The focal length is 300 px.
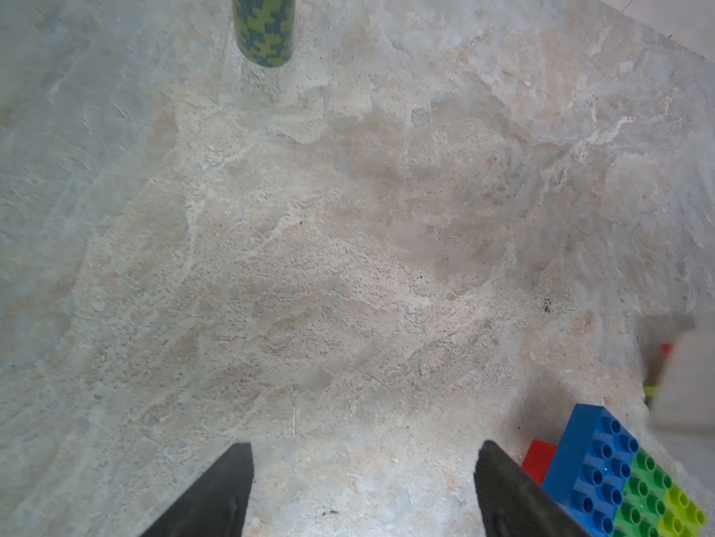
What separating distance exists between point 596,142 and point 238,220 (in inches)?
13.51

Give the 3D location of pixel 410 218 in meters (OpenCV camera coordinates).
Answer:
(0.038, -0.033, 0.216)

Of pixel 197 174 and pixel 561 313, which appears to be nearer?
pixel 197 174

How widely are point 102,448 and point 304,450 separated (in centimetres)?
9.3

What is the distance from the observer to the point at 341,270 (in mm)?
193

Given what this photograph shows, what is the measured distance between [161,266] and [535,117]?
32.4 cm

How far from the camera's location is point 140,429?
0.474ft

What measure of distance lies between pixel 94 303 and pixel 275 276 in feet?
0.289

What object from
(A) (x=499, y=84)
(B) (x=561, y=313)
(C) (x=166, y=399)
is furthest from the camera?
(A) (x=499, y=84)

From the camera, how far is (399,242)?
0.686 feet

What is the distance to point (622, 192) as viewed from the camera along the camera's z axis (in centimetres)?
29.0

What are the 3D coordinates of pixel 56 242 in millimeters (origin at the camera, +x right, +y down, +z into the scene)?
(-153, -12, 156)

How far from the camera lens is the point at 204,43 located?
0.209m

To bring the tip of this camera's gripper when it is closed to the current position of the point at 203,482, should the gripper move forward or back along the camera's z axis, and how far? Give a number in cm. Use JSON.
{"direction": "back", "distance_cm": 1.9}

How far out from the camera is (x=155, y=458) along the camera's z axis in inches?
5.62

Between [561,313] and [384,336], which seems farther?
[561,313]

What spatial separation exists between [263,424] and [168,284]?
88 millimetres

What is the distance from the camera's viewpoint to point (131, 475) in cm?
13.9

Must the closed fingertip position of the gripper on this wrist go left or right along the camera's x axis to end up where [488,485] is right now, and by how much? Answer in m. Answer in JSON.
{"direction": "right", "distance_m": 0.035}

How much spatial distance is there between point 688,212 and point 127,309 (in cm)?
50.0

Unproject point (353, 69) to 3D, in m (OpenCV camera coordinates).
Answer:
(-0.003, -0.144, 0.238)

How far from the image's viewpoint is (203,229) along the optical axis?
0.177 meters

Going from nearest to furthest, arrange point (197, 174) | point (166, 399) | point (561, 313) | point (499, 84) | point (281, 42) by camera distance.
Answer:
1. point (166, 399)
2. point (197, 174)
3. point (281, 42)
4. point (561, 313)
5. point (499, 84)

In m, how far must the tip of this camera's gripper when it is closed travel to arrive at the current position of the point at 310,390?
0.082

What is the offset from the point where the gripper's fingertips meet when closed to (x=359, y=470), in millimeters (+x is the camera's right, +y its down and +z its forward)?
(-1, 52, 71)

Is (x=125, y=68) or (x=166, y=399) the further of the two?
(x=125, y=68)

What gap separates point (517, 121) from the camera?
27.4 cm
